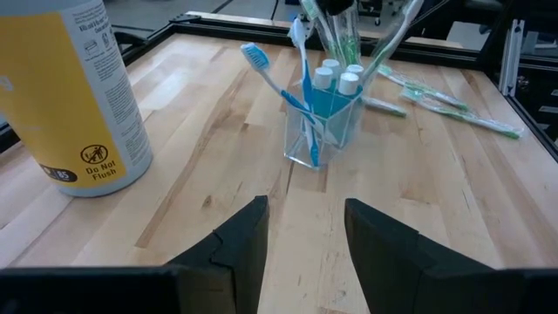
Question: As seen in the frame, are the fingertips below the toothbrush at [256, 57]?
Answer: yes

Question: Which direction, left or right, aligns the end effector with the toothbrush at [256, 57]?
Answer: left

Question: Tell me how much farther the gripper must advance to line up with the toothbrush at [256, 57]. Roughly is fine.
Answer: 0.20 m

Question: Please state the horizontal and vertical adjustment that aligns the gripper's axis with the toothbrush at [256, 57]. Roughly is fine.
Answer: 0.04 m left and 0.06 m up

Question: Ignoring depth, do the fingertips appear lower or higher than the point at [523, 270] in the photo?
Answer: higher

